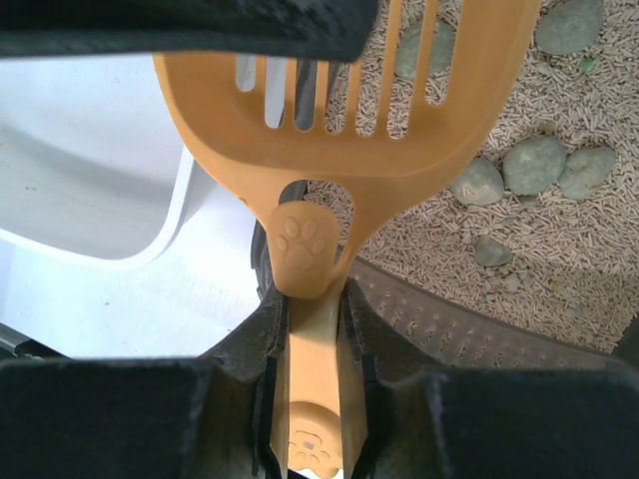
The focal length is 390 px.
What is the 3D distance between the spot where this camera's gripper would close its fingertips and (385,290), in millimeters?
86

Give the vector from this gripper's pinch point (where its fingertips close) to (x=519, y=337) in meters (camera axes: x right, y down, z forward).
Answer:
(0.110, 0.037, 0.064)

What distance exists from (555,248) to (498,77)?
0.605ft

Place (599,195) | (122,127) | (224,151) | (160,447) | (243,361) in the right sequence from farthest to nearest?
(122,127), (599,195), (224,151), (243,361), (160,447)

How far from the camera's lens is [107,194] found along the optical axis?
13.06 inches

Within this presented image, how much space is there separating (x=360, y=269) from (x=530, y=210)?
0.382 ft

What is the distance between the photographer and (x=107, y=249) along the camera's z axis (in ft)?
0.87

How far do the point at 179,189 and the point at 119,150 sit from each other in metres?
0.13

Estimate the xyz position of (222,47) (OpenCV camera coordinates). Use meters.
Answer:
(-0.017, -0.032, 0.065)

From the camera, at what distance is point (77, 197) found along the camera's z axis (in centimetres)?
33.1

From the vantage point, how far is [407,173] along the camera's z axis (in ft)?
0.36

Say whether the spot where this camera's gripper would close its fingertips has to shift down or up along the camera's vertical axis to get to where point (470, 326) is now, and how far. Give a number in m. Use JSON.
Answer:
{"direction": "down", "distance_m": 0.032}

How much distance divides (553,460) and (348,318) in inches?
2.94

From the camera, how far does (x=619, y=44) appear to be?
212 mm

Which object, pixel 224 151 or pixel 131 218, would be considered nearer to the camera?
pixel 224 151

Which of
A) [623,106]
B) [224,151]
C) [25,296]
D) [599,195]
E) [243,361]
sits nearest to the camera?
[243,361]

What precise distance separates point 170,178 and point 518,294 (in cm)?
27.5

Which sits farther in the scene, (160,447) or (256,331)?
(256,331)

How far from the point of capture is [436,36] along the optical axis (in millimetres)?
225

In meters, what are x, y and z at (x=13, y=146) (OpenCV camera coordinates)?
(-0.277, -0.084, 0.346)

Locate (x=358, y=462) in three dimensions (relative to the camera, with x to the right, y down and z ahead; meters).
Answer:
(0.007, 0.041, 0.072)

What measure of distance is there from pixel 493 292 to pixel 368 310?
7.11 inches

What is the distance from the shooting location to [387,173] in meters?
0.11

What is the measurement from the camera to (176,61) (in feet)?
0.38

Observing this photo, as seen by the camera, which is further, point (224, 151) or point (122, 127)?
point (122, 127)

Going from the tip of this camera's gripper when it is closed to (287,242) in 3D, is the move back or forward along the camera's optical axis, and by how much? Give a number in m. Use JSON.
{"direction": "back", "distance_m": 0.038}

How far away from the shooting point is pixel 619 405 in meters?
0.03
